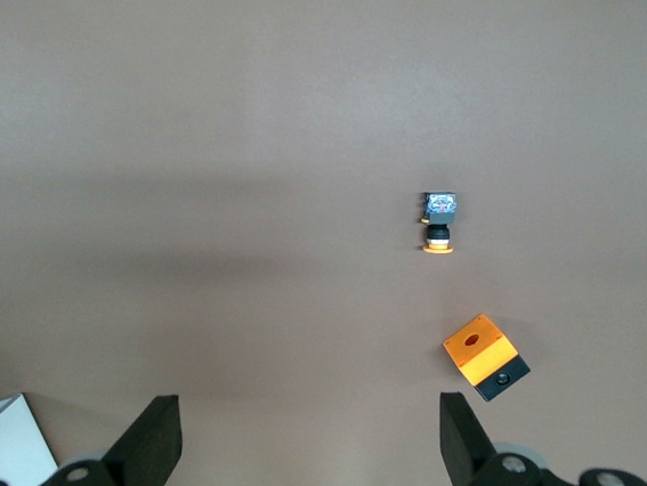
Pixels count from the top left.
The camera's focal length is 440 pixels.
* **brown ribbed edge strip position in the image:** not found
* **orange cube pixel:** (485, 355)
